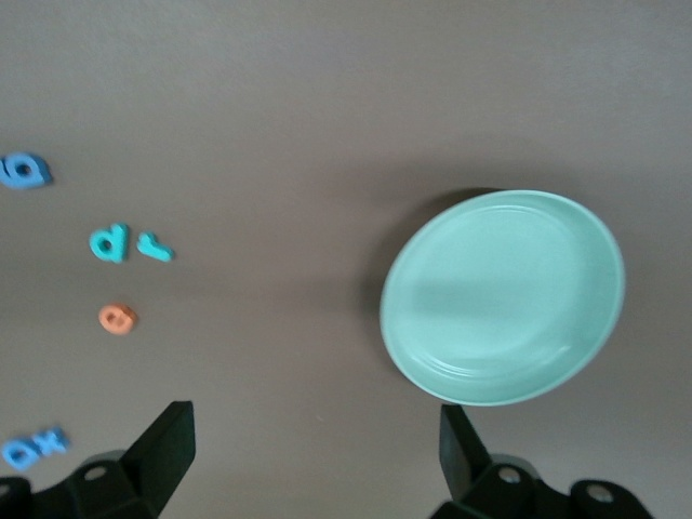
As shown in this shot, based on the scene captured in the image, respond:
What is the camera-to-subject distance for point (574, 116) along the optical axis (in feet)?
1.027

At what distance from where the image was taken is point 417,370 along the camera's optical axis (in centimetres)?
37.4

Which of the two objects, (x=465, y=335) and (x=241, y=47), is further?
(x=465, y=335)

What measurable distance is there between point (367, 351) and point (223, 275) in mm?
145

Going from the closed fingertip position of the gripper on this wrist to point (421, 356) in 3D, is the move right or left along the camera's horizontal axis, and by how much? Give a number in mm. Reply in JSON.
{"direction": "right", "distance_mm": 75}

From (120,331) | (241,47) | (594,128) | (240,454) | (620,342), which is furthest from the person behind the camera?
(240,454)

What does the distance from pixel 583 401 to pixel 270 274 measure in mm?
330

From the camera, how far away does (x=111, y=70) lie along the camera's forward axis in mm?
293

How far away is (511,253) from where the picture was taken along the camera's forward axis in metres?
0.346

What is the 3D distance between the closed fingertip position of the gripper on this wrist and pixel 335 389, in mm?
243

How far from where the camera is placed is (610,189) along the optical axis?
33.5cm

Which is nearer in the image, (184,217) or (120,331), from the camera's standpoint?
(184,217)

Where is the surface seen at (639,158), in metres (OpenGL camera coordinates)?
(0.229, 0.081, -0.326)

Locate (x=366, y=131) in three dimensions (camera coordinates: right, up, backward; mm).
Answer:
(13, 97, -313)

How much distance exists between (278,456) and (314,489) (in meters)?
0.059

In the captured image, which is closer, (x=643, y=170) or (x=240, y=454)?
(x=643, y=170)

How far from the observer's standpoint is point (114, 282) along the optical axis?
353 mm

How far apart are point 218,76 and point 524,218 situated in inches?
10.06

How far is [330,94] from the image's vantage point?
0.303m

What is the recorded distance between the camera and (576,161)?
0.326 metres

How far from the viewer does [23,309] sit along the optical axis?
0.360 metres

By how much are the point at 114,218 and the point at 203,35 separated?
0.517 ft

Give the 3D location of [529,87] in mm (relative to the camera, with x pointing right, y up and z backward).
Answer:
(132, 128, -305)

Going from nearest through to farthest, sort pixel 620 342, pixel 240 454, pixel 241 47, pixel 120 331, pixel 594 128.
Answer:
pixel 241 47
pixel 594 128
pixel 120 331
pixel 620 342
pixel 240 454

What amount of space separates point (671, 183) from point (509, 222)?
0.446 ft

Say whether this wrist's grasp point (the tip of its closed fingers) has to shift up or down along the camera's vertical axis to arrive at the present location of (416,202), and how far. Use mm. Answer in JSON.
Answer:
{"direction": "up", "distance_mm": 106}

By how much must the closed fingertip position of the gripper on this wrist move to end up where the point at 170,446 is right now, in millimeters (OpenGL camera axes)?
(-45, 2, 34)
